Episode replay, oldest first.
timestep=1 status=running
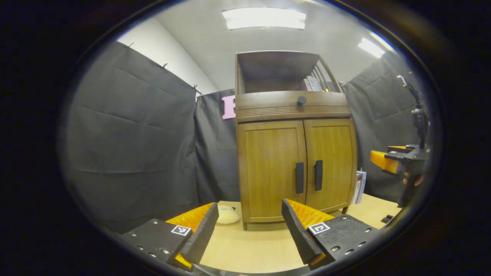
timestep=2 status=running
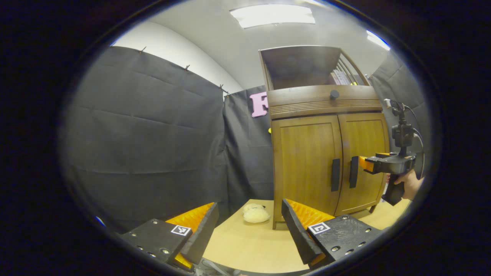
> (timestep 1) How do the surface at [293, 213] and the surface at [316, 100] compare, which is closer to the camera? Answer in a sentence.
Looking at the surface at [293, 213] and the surface at [316, 100], what sits nearer the lens is the surface at [293, 213].
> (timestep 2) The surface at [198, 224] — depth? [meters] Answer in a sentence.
The estimated depth of the surface at [198, 224] from the camera is 0.074 metres.
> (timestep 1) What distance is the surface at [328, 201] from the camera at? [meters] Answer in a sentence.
From the lens, the surface at [328, 201] is about 0.345 metres away.
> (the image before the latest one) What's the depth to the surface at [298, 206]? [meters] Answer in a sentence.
The surface at [298, 206] lies at roughly 0.101 metres from the camera.
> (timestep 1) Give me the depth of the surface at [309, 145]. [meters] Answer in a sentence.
The photo places the surface at [309, 145] at a depth of 0.397 metres.
